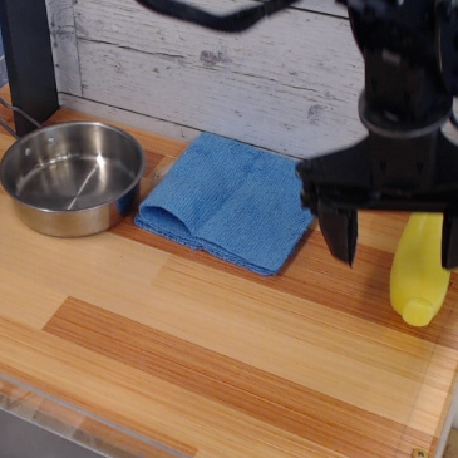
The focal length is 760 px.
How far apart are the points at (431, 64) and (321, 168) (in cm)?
8.9
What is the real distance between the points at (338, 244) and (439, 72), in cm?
12.8
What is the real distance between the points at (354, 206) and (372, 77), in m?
0.09
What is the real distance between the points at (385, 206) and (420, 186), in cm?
2.9
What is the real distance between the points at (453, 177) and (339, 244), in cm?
7.1
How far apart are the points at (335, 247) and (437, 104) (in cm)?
10.7
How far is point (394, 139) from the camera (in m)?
0.33
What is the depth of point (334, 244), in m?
0.41
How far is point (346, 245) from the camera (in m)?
0.41
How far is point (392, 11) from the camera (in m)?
0.26
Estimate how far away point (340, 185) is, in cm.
39.0
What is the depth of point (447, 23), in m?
0.28
